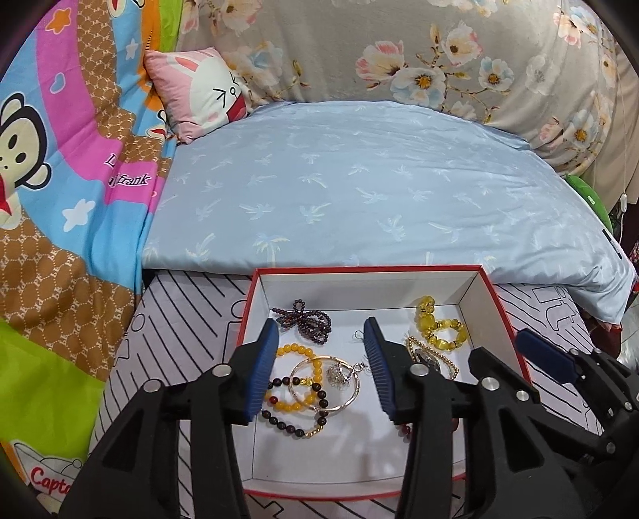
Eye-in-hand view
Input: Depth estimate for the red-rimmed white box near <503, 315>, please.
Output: 7 in
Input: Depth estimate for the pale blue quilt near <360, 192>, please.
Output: 14 in
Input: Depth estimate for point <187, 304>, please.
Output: 10 in
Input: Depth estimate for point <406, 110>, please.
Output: 30 in
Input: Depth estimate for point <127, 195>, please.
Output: 12 in
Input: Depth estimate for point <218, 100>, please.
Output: 24 in
